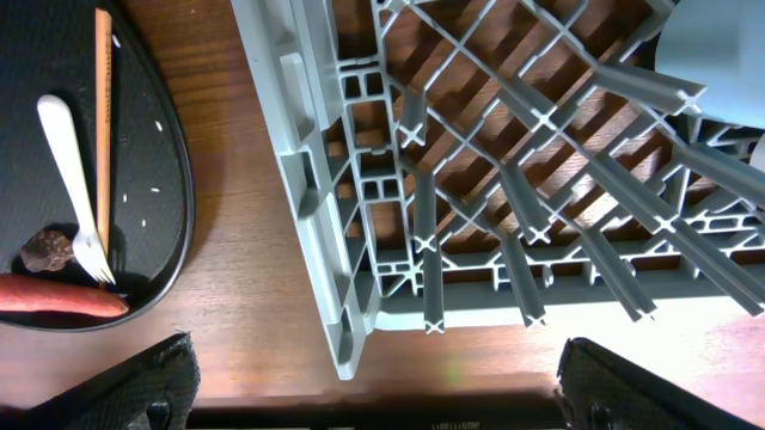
Question: hmm, the blue-tinted cup located at (716, 48)... left of my hand or right?
Answer: right

Question: The gripper must shift which way to line up with the rack located at (359, 179), left or right?
Answer: left

Question: Would the rack located at (359, 179) remain out ahead of the end effector after it moves 7.6 centimeters forward?
Answer: yes

Question: In the hand cam, gripper up or down to aim squarely at the blue-tinted cup located at (716, 48)?
Answer: up

